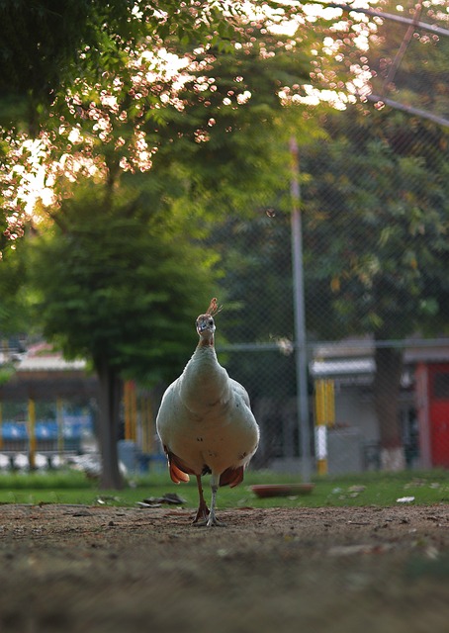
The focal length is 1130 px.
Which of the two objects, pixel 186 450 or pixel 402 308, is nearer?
pixel 186 450

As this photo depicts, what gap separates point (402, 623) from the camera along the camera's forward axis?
112 inches

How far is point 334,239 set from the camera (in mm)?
17844

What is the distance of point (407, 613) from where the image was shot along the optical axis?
300cm

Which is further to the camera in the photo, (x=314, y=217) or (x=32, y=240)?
(x=314, y=217)

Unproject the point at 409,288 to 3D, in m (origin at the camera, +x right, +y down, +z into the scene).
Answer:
(3.03, -0.46, 18.39)

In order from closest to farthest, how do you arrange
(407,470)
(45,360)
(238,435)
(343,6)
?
(238,435) < (343,6) < (407,470) < (45,360)

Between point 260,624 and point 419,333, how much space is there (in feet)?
54.0

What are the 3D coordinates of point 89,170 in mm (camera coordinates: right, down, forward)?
(-1197, -1293, 9992)

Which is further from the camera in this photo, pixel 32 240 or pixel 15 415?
pixel 15 415

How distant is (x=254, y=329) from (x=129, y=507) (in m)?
7.72

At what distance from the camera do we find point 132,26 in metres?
7.51

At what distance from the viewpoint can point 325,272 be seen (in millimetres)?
17906

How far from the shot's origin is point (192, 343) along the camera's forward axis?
14.5 metres

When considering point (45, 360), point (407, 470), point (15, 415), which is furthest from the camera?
point (15, 415)

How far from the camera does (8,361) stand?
19.8 m

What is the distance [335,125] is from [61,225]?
527 cm

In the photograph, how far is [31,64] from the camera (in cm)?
748

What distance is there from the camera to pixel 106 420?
1473 cm

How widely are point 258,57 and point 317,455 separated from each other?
687 centimetres

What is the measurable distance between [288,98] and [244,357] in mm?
6962

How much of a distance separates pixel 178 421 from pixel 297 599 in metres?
4.40

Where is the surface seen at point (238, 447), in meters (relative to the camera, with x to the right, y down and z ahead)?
(0.10, 0.91, 7.79)
